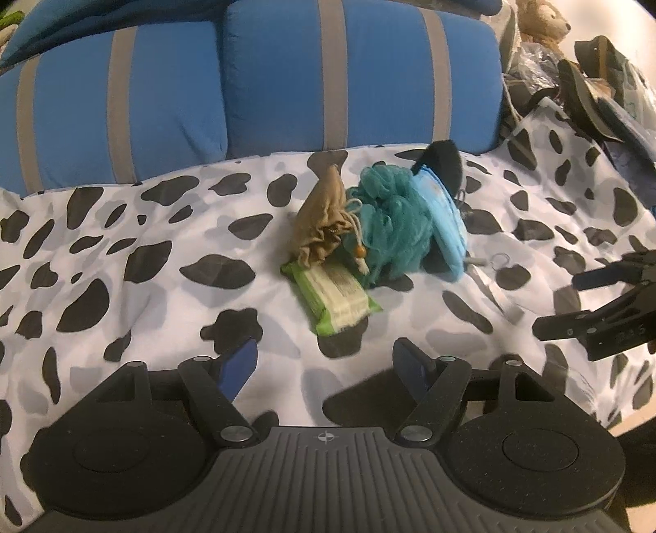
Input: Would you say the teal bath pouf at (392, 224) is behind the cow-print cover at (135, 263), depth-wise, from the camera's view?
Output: no
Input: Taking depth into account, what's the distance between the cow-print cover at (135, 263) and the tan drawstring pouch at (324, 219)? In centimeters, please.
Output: The distance is about 23.5 cm.
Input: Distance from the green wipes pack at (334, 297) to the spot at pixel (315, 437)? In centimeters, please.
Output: I get 22.9 cm.
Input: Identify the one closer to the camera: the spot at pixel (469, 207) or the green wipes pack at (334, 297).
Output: The green wipes pack at (334, 297) is closer.
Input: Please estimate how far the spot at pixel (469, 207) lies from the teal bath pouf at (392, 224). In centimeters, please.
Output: The distance is about 18.2 cm.
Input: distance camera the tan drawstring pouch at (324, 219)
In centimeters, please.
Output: It's roughly 28.0 cm from the lens.
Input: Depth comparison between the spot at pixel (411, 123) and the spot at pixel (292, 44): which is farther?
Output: The spot at pixel (411, 123) lies farther out.
